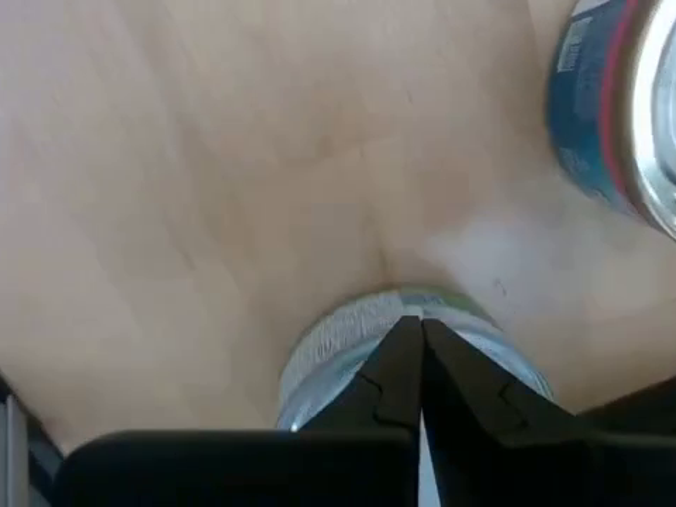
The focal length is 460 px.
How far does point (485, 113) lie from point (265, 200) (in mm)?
68

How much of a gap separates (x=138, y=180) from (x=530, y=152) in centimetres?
11.3

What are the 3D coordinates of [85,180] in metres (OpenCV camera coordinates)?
(-0.067, -0.019, 0.127)

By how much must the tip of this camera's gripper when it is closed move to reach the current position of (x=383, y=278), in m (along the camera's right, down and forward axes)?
(-0.007, -0.012, 0.035)

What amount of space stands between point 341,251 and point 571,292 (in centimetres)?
8.2

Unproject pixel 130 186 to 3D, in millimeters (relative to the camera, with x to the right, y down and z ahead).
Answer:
(-56, -18, 128)

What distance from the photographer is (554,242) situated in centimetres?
14.4

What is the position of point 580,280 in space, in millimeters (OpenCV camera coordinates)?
(84, 10, 149)

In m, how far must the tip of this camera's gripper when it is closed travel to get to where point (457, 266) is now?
0.042

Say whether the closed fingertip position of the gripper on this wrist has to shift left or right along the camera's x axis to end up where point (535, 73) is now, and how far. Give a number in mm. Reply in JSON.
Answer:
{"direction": "right", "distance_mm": 36}

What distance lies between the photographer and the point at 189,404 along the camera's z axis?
0.495ft

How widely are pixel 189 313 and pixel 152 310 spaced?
10 millimetres

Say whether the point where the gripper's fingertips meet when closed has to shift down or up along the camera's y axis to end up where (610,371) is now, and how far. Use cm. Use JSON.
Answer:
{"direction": "down", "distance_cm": 2.6}

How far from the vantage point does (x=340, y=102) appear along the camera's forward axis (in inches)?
4.91

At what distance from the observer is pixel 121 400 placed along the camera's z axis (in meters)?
0.148

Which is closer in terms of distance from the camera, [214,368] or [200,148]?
[200,148]

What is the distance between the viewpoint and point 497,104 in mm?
128

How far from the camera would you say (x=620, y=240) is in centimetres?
14.6

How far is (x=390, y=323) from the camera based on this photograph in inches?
5.11

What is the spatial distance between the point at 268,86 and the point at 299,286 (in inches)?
2.27

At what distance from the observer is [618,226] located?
5.69 inches

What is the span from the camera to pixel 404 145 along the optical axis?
13.0 centimetres

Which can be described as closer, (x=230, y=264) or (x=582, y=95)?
(x=582, y=95)

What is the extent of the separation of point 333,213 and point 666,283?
0.408 feet

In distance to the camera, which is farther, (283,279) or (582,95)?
(283,279)
